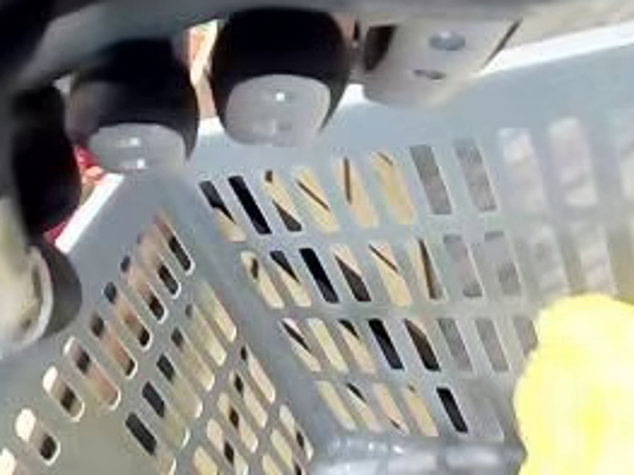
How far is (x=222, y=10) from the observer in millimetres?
88

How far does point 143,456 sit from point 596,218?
189 millimetres

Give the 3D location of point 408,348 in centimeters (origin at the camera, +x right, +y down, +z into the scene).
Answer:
(3.8, 4.8, 35.0)

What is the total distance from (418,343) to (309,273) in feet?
0.18

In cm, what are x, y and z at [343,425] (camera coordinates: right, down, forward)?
(1.1, 9.4, 39.6)

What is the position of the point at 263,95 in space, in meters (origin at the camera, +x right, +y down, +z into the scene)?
(-0.007, -0.020, 0.103)

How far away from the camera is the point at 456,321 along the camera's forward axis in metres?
0.33

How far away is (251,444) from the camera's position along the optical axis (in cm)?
36.1

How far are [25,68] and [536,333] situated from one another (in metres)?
0.27

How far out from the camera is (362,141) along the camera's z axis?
283 mm

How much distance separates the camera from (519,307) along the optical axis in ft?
1.03

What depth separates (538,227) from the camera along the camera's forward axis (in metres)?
0.29

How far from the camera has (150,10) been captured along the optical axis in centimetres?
8.3

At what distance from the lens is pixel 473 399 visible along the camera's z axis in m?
0.36

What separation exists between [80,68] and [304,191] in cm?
21.8

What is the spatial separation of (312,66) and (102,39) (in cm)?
3.0

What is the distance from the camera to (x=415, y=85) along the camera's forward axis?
0.370ft

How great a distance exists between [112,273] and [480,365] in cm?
16.0
